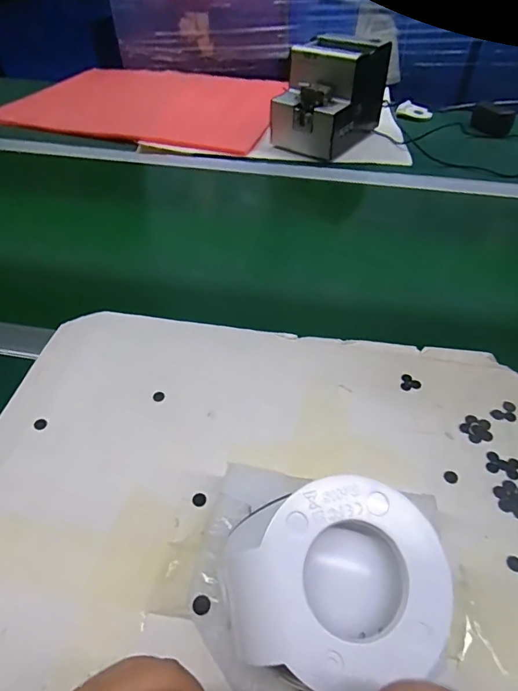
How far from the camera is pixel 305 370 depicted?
1.388 ft

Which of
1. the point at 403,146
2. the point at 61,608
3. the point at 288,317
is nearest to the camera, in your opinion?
the point at 61,608

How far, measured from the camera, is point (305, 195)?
1217 millimetres

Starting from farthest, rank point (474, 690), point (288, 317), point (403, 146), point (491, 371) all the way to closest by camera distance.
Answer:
point (288, 317), point (403, 146), point (491, 371), point (474, 690)

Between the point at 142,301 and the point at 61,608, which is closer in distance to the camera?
the point at 61,608

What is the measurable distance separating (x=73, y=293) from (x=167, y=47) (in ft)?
2.028

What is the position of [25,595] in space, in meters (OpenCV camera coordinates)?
(-0.155, 0.166, 0.294)

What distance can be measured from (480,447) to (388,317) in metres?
0.918

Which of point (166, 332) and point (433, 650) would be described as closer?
point (433, 650)

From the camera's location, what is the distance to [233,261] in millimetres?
1275

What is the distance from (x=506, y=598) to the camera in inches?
11.51

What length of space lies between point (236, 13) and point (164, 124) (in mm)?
300

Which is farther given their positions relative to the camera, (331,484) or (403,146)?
(403,146)

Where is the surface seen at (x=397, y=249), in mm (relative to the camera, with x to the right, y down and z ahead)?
(378, -262, 1213)

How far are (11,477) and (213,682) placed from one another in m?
0.213

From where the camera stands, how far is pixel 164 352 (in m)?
0.437

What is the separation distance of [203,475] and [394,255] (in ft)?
3.361

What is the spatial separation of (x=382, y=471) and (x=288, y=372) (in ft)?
0.401

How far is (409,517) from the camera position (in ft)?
0.674

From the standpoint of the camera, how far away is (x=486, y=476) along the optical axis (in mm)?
355

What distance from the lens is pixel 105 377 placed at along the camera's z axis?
420 mm

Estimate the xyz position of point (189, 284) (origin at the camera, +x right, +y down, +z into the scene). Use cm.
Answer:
(-19.5, -17.1, 125.0)

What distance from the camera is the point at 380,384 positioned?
41.7 cm
